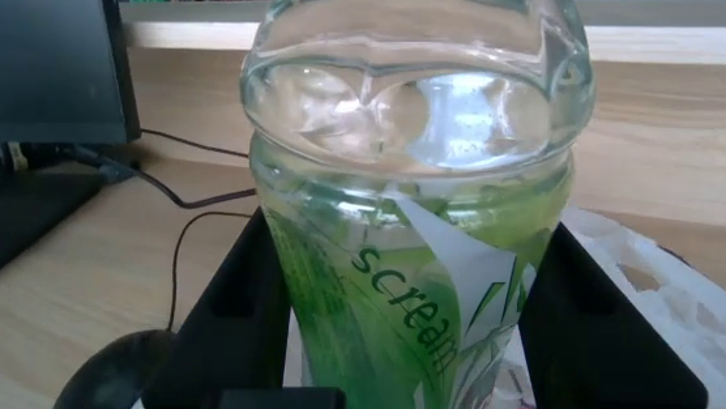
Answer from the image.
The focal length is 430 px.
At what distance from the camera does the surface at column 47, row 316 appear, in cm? It's about 31 cm away.
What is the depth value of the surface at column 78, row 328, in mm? Around 298 mm.
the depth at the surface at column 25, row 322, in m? I'd estimate 0.31 m.
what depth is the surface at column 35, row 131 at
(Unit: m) It's roughly 0.32 m from the lens.
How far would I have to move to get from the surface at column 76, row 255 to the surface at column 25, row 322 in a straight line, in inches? Close to 3 in.
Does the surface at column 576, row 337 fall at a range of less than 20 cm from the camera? Yes
